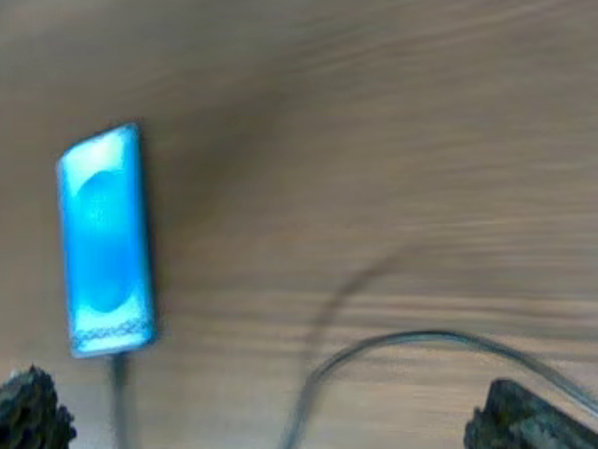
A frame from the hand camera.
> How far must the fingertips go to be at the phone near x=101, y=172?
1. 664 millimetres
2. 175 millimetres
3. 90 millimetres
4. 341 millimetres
4
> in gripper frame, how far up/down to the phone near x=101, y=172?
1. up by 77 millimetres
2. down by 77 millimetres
2
